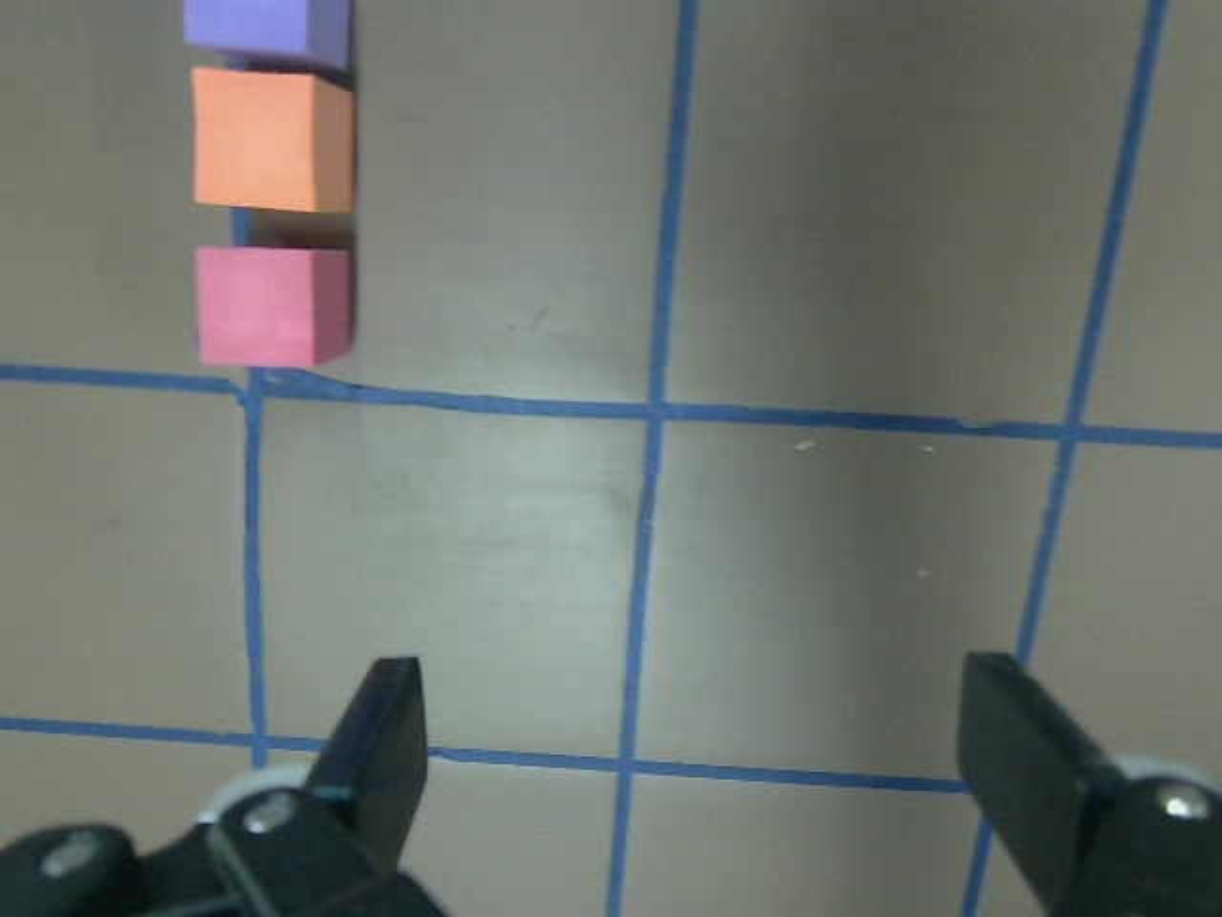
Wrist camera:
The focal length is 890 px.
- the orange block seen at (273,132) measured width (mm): 74
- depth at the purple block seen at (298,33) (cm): 39.3
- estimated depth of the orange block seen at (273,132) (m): 0.410
